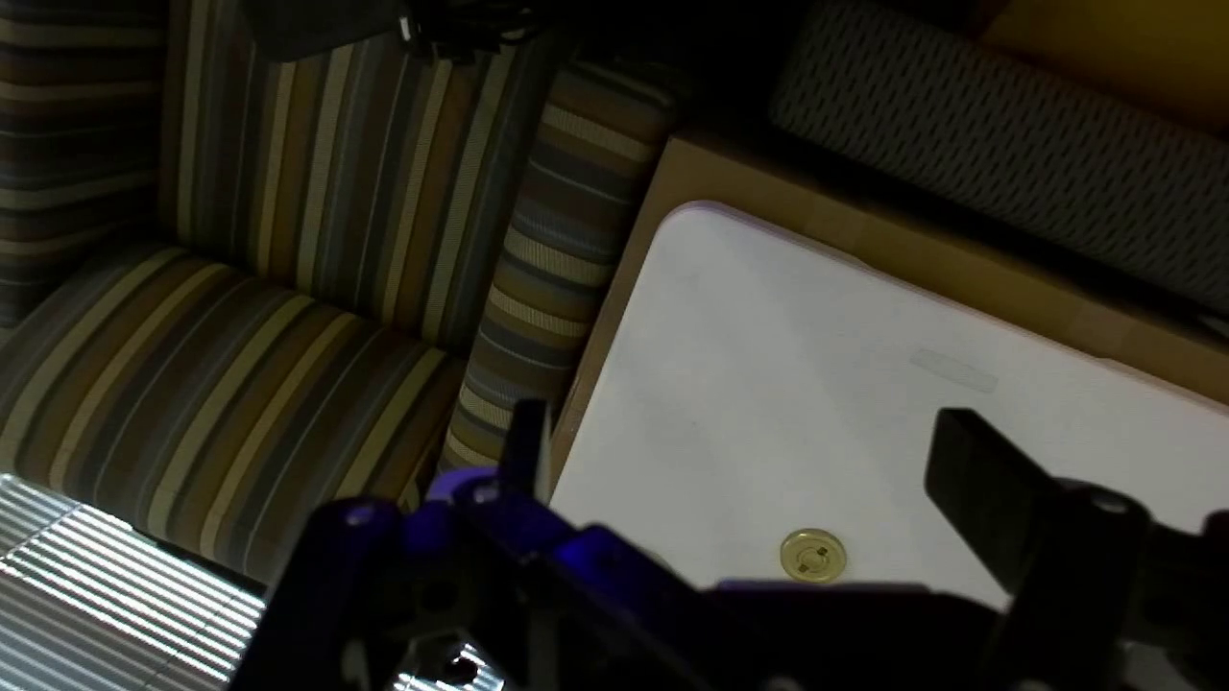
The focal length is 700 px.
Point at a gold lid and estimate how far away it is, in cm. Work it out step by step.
Pixel: (812, 550)
Endpoints: (781, 556), (845, 556)
Apparent span = 845 - 781 = 64 px
Physical span ≈ 6.6 cm
Depth = focal length * physical span / apparent span = 700 * 6.6 / 64 = 72.2 cm
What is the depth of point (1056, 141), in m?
0.629
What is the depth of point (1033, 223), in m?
0.661
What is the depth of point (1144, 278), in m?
0.663
